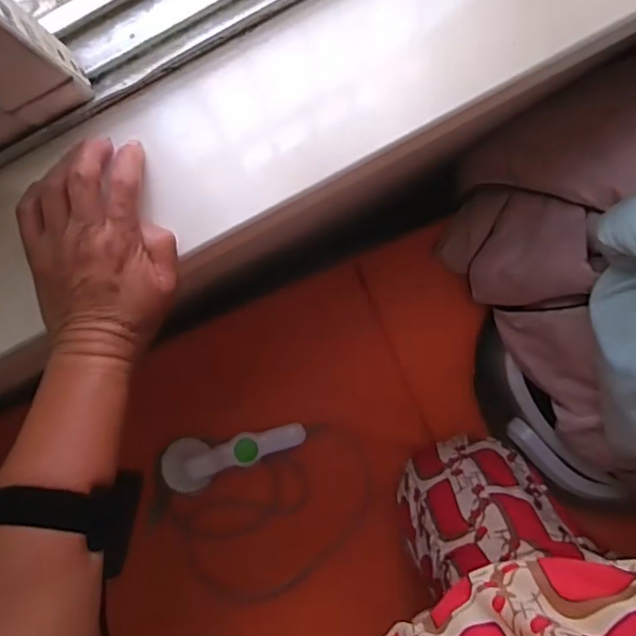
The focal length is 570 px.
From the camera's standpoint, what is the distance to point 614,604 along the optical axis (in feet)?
0.85

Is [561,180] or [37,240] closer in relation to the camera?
[37,240]

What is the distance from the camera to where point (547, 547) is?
0.58m

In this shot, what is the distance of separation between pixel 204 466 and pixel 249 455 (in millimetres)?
62

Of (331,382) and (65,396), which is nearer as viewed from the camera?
(65,396)

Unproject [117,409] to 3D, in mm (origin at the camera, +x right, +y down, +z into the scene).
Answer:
(-129, 59, 368)

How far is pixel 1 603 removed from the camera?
0.960ft

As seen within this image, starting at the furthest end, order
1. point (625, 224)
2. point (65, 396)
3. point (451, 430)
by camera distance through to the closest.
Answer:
point (451, 430), point (625, 224), point (65, 396)

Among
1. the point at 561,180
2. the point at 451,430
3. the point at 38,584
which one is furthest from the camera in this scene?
the point at 451,430

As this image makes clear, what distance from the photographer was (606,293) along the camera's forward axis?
57.6 cm

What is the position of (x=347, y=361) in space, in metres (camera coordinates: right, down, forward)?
(0.041, 0.061, 0.801)

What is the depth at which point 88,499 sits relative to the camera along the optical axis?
1.089 feet

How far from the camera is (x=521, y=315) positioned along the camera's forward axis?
0.73m

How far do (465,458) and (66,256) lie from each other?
0.54m

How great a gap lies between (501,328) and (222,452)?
411mm

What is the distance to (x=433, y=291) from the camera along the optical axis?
0.75m

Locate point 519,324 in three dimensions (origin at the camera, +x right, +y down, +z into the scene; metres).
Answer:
(0.260, 0.008, 0.740)

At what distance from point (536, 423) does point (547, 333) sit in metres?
0.20

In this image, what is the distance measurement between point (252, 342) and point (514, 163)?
418 millimetres

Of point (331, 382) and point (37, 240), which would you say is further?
point (331, 382)

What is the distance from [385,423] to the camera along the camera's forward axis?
0.79 metres

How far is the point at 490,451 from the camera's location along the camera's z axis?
74.0cm

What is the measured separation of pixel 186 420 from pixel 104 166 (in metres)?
0.50
